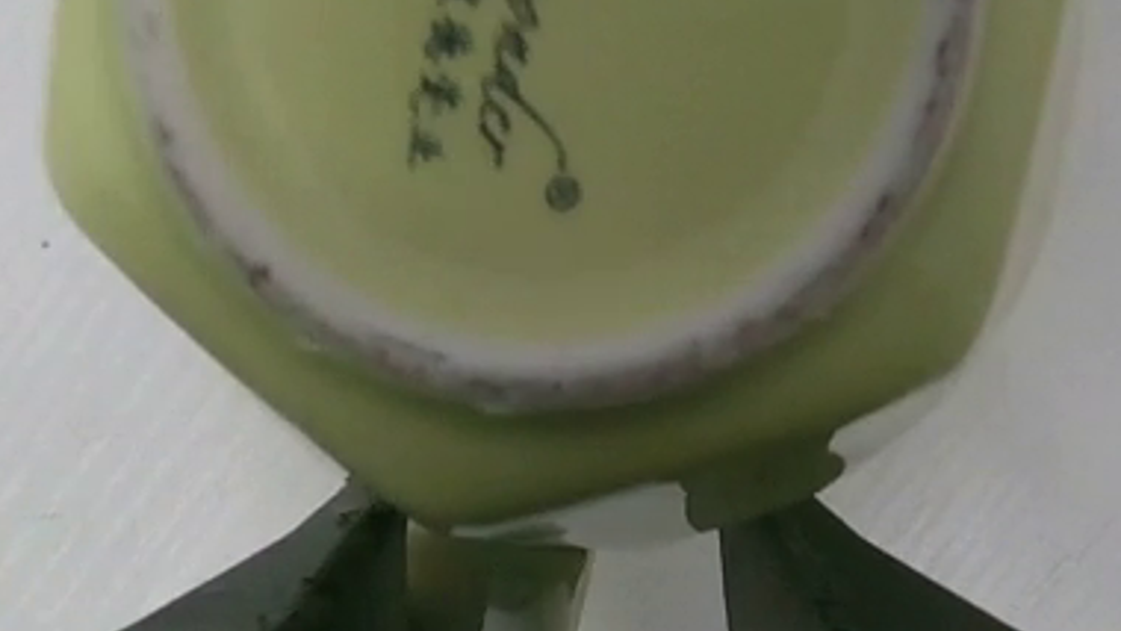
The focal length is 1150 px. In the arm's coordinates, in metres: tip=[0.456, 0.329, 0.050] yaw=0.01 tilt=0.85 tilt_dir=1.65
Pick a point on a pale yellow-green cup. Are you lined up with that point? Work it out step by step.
Pale yellow-green cup: pixel (561, 4)
Going straight down, the gripper lands at: (577, 471)
Error right in the image ~ 0.006 m
Error up in the image ~ 0.039 m
Image right, in the arm's axes = (cos(yaw), sin(yaw)) = (cos(0.01), sin(0.01)) = (1.000, 0.010)
Image up, in the arm's axes = (-sin(yaw), cos(yaw)) = (-0.010, 1.000)
Move = error right * image right + error up * image up = 0.006 * (1.000, 0.010) + 0.039 * (-0.010, 1.000) = (0.006, 0.039) m
Goal = tip + move = (0.456, 0.329) + (0.006, 0.039) = (0.462, 0.368) m
Length of the move = sqrt(0.006**2 + 0.039**2) = 0.039 m
Lined up (within 0.02 m)? 0.039 >= 0.02, so no
